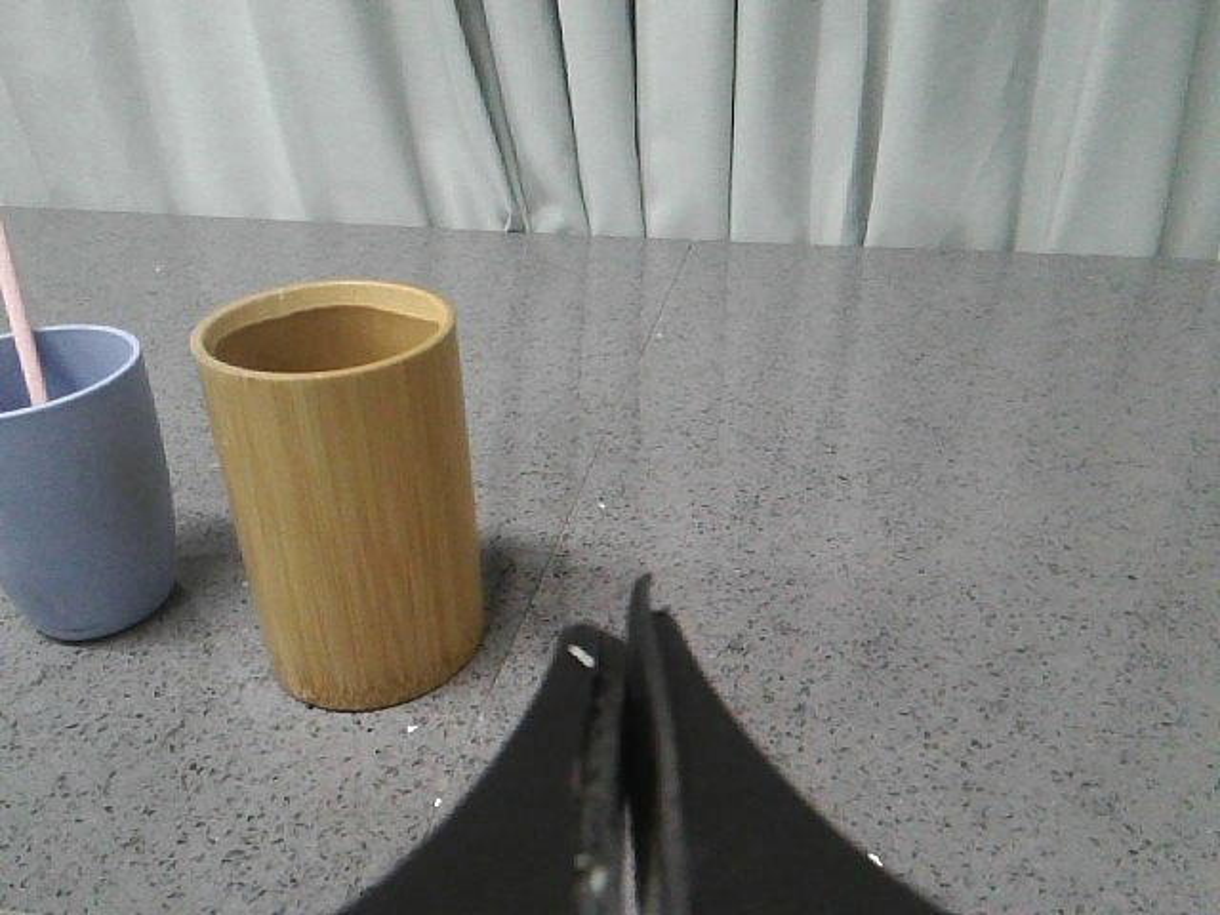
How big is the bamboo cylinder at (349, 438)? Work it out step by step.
Real size: about 15.1 cm
Endpoints: (311, 284), (413, 697)
Size in pixels = sqrt((413 - 311)^2 + (697 - 284)^2) = 425 px
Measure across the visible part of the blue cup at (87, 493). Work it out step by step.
Real size: about 11.9 cm
Endpoints: (87, 326), (87, 637)
Size in pixels = 637 - 326 = 311 px
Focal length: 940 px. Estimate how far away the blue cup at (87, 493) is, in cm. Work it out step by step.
Distance = focal length * real size / size in pixels = 940 * 11.9 / 311 = 36.0 cm
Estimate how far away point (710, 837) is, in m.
0.070
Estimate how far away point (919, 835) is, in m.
0.281
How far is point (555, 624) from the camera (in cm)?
36.8
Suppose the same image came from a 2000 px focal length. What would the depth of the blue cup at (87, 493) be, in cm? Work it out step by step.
Distance = focal length * real size / size in pixels = 2000 * 11.9 / 311 = 76.5 cm
